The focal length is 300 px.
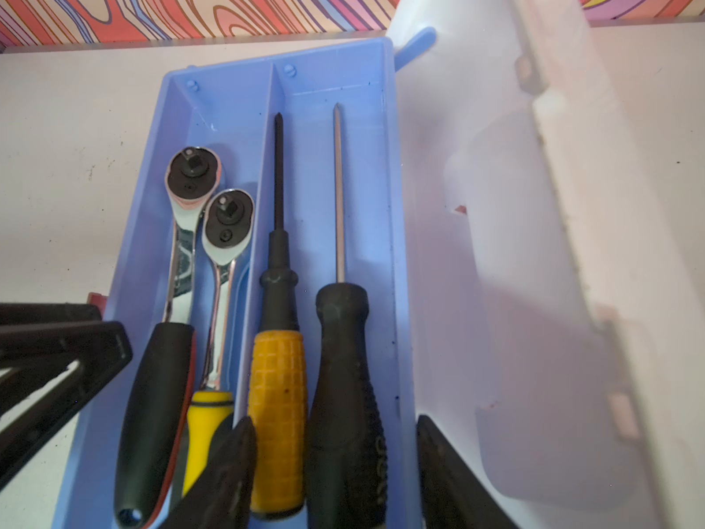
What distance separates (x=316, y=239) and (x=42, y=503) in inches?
13.48

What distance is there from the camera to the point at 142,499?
9.4cm

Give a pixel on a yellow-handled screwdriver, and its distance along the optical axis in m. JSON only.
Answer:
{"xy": [277, 389], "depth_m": 0.101}

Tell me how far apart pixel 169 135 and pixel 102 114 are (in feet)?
1.191

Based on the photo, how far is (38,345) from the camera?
81mm

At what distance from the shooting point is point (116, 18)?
0.424 m

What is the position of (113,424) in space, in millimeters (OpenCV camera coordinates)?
(-93, 58, 108)

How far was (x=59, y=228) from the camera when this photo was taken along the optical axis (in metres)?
0.329

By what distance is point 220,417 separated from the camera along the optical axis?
10.5cm

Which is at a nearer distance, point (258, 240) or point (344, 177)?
point (258, 240)

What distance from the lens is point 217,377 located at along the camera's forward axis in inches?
4.42

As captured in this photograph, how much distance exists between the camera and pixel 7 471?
3.03 inches

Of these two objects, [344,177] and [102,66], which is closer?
[344,177]

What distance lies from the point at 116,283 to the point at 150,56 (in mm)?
460

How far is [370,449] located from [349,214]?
0.091m

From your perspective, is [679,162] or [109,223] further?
[109,223]

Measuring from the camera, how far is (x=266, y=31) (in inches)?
16.55

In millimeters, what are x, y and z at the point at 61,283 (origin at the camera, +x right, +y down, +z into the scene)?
(-325, 20, 305)

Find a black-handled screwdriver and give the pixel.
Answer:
(345, 366)
